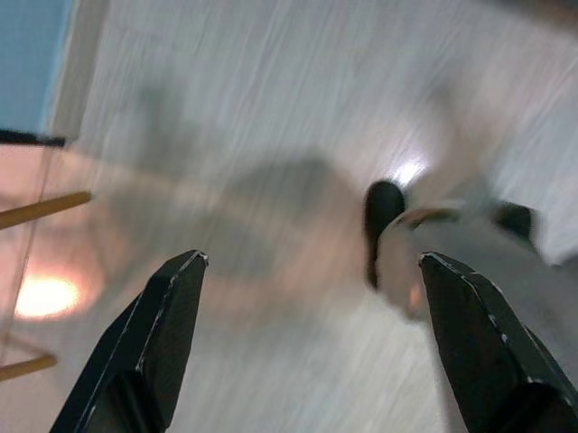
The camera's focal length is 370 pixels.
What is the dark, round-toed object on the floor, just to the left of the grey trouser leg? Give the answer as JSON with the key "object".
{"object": "shoe"}
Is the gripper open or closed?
It is open.
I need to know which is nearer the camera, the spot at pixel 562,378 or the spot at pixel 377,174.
spot at pixel 562,378
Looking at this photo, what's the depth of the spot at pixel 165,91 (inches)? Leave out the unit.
24.6
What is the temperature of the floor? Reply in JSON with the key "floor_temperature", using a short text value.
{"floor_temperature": "can't tell from the photo"}
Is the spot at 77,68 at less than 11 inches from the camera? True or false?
False.
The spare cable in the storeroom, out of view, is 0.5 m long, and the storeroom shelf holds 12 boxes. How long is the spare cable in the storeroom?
The spare cable is 0.5 m long.
